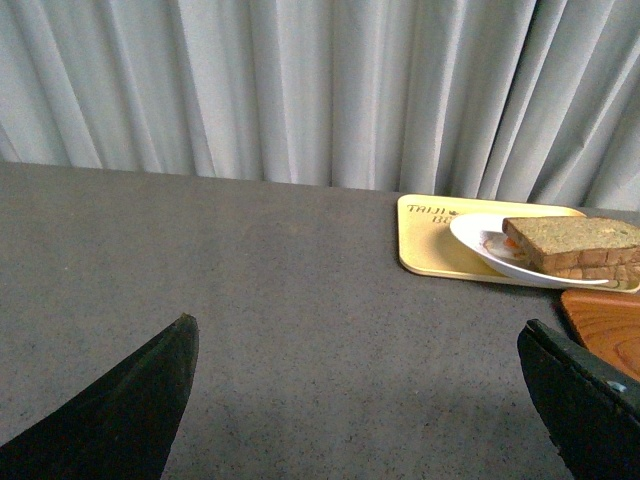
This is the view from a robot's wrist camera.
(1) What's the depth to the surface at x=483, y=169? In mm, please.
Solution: 704 mm.
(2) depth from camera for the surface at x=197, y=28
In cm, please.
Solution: 60.7 cm.
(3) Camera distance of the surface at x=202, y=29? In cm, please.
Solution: 61.1 cm.
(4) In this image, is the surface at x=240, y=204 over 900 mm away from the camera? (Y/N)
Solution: N.
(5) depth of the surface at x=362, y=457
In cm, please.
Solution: 31.4 cm.
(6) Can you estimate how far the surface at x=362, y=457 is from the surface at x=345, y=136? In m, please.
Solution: 0.529 m.
